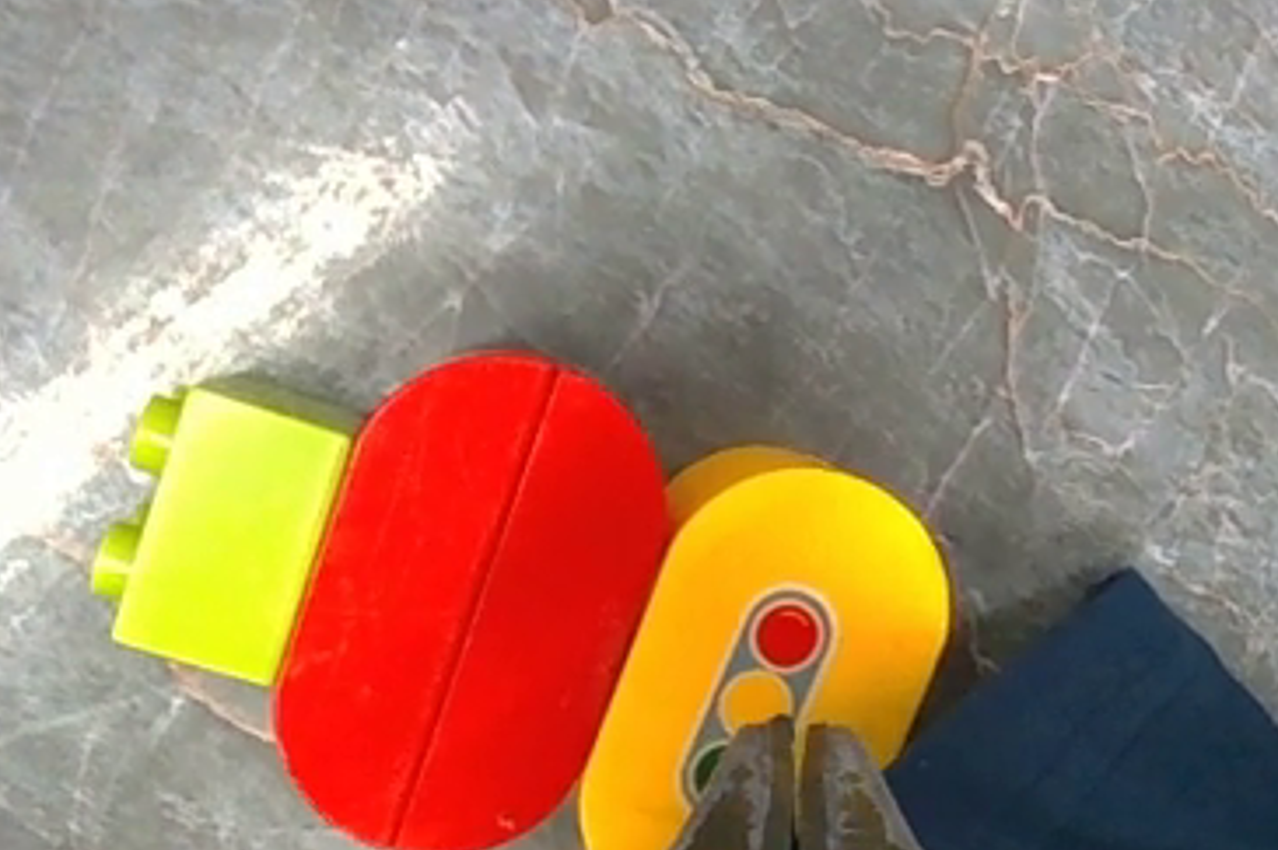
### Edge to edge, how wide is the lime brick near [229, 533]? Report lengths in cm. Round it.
2 centimetres

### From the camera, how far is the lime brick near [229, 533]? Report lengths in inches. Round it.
7 inches

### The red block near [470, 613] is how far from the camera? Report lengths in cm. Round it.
18 centimetres

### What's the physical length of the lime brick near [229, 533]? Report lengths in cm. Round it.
3 centimetres

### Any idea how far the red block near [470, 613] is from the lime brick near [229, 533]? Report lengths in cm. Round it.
3 centimetres

